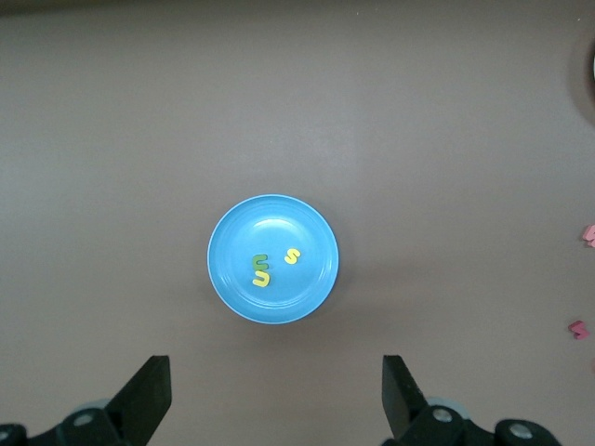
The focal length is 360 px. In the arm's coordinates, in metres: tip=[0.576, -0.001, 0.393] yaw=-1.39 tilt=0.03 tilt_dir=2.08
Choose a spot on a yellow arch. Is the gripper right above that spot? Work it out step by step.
Yellow arch: at (262, 277)
Where the gripper would land: (302, 241)
Gap right in the picture ≈ -0.063 m
Gap up in the picture ≈ -0.054 m
Picture right, in the arm's axes = (cos(yaw), sin(yaw)) = (cos(-1.39), sin(-1.39)) = (0.180, -0.984)
Picture up, in the arm's axes = (-sin(yaw), cos(yaw)) = (0.984, 0.180)
Move = gap right × picture right + gap up × picture up = -0.063 × (0.180, -0.984) + (-0.054) × (0.984, 0.180) = (-0.064, 0.052) m
New position = tip + move = (0.576, -0.001) + (-0.064, 0.052) = (0.512, 0.051) m
Length of the move = √((-0.064)² + 0.052²) = 0.082 m
Lined up (within 0.02 m)? 0.082 ≥ 0.02, so no
